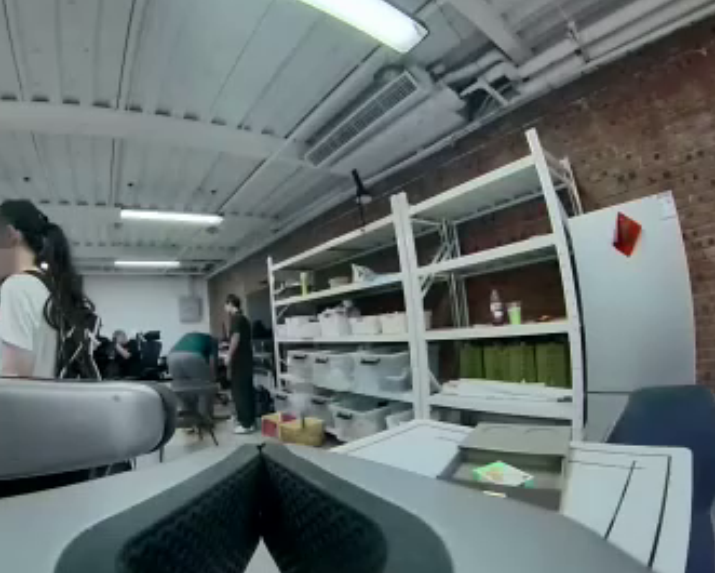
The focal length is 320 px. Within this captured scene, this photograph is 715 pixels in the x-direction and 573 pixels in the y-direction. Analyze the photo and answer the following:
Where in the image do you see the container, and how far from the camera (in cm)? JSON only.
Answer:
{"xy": [521, 452], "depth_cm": 67.5}

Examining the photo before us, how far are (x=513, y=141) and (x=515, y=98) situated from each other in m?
0.33

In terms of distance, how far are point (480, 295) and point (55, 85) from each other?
3464 mm

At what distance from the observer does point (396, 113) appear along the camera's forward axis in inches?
92.07

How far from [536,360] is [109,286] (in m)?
6.26

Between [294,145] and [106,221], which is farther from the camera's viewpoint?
[106,221]

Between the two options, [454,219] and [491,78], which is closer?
[491,78]

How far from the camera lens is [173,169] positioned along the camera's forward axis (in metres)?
2.89

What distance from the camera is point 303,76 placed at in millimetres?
2104

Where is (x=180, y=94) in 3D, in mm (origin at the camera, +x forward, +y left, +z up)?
(1911, 1210, 1431)

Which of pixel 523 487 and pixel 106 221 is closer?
pixel 523 487

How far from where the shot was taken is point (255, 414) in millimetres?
3592

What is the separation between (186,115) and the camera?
7.124ft

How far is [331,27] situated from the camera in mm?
1705

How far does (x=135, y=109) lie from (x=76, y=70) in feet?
1.90

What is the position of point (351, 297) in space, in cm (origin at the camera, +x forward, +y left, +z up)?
(342.8, 6.2, -11.3)

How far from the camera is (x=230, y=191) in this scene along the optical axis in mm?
3710

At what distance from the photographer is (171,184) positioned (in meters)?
3.19
